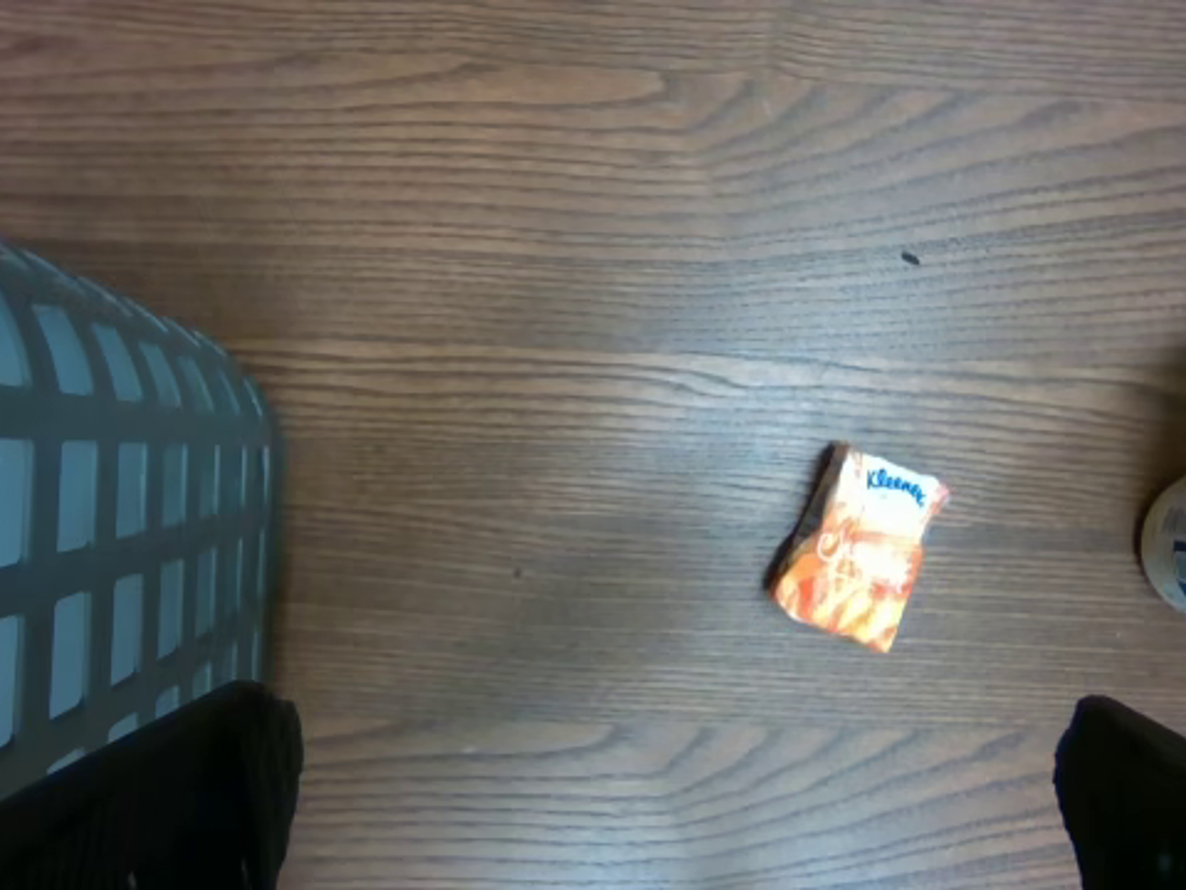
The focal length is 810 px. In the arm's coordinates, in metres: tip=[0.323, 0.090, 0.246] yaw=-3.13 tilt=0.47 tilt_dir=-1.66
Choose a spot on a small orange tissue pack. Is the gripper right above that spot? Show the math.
Small orange tissue pack: pixel (853, 552)
Going straight down, the gripper lands at: (639, 530)
Gap right in the image ≈ 0.086 m
Gap up in the image ≈ -0.005 m
Image right, in the arm's axes = (cos(yaw), sin(yaw)) = (cos(-3.13), sin(-3.13)) = (-1.000, -0.012)
Image up, in the arm's axes = (-sin(yaw), cos(yaw)) = (0.012, -1.000)
Move = gap right * image right + gap up * image up = 0.086 * (-1.000, -0.012) + (-0.005) * (0.012, -1.000) = (-0.086, 0.004) m
New position = tip + move = (0.323, 0.090) + (-0.086, 0.004) = (0.237, 0.094) m
Length of the move = sqrt((-0.086)^2 + 0.004^2) = 0.086 m
Lined up (within 0.02 m)? 0.086 >= 0.02, so no
